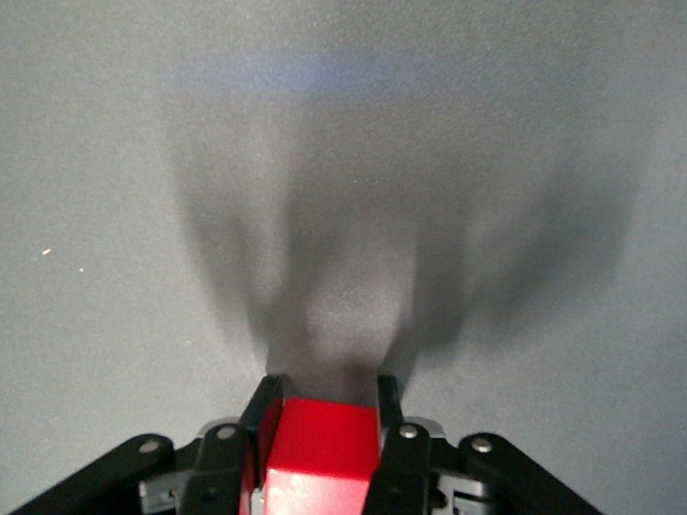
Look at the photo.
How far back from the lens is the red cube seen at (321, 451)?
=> 130 mm
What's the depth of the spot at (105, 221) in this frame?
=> 134 mm
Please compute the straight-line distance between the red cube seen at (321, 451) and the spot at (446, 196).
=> 88 mm
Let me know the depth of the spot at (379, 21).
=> 109 mm
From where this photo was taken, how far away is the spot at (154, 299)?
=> 145 mm
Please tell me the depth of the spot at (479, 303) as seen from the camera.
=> 140 mm
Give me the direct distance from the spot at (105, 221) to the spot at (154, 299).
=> 31 mm
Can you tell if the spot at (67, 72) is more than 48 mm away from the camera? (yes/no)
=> yes
